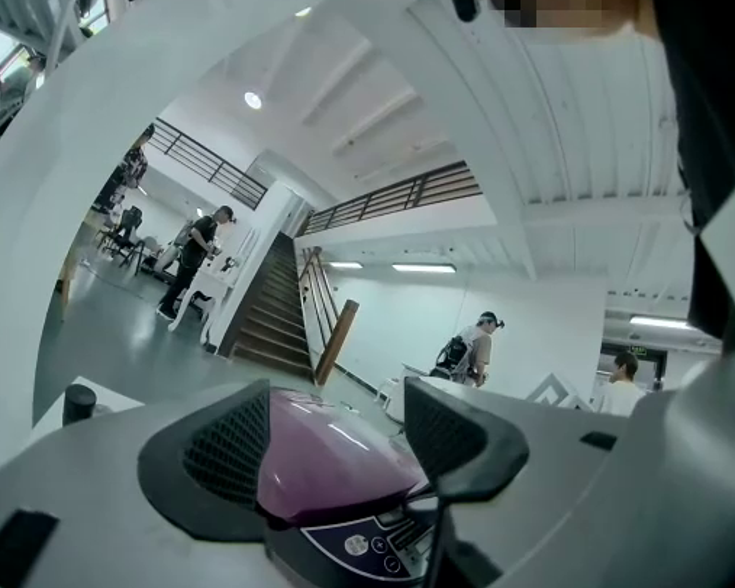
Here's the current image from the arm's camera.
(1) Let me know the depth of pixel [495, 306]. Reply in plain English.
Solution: Somewhere near 3.02 meters.
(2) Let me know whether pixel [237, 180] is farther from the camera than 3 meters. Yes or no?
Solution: Yes.
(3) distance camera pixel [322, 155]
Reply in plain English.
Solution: 6.63 meters.
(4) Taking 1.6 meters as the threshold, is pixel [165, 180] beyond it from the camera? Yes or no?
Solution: Yes.
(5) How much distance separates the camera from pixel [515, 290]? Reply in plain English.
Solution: Close to 2.89 meters.
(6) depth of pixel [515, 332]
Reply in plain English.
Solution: 2.69 meters.
